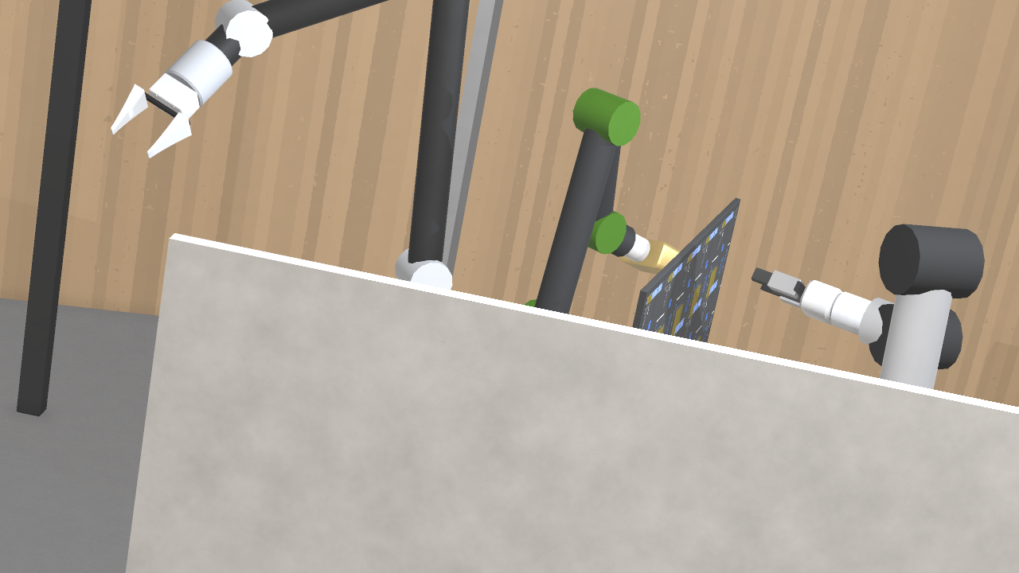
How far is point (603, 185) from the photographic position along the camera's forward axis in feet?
8.791

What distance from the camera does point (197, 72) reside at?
2.661 metres

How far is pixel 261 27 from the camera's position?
271.5cm

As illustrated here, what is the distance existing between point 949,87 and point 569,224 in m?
3.317

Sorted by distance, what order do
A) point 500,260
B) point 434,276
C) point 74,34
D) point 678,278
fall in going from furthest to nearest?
1. point 500,260
2. point 74,34
3. point 434,276
4. point 678,278

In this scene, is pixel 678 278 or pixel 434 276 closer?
pixel 678 278

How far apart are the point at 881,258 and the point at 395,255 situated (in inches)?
134.38

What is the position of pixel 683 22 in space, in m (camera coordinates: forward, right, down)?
(5.454, 0.536, -0.813)

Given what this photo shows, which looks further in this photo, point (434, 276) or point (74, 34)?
point (74, 34)

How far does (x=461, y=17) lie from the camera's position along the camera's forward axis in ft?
8.940

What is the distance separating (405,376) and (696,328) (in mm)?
748

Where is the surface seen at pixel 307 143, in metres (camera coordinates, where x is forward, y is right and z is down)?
(5.383, -0.614, -0.435)

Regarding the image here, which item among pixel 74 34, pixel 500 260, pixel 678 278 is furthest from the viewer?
pixel 500 260

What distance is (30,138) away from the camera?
5.236m

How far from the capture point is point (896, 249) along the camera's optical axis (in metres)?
2.215

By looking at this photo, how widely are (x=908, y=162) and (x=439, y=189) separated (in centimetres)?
325.7

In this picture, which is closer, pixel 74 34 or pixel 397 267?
pixel 397 267

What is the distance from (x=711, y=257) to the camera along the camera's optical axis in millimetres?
2372

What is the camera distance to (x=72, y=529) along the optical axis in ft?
13.464

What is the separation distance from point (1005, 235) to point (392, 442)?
4486 mm

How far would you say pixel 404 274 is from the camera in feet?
9.413

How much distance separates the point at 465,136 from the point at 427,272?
4.757 ft

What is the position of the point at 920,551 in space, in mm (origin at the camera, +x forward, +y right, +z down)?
(1763, 410, 264)
